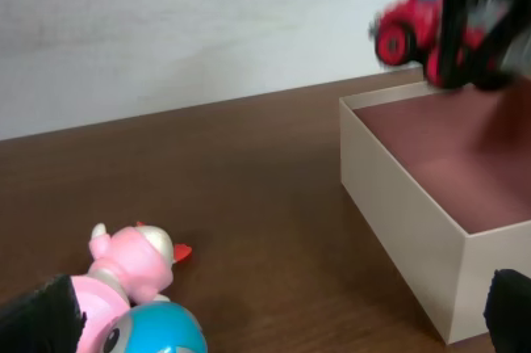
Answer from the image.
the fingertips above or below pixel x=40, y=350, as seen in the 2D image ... above
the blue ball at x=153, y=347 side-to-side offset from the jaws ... left: 2.7 in
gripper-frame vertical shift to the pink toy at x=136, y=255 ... down: 5.2 in
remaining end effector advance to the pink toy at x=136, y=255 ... 6.6 in
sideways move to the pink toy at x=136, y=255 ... left: 4.2 in
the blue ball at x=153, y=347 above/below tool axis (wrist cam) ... down: 4.7 in
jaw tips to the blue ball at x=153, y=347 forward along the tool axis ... 3.2 in
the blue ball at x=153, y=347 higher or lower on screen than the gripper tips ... lower
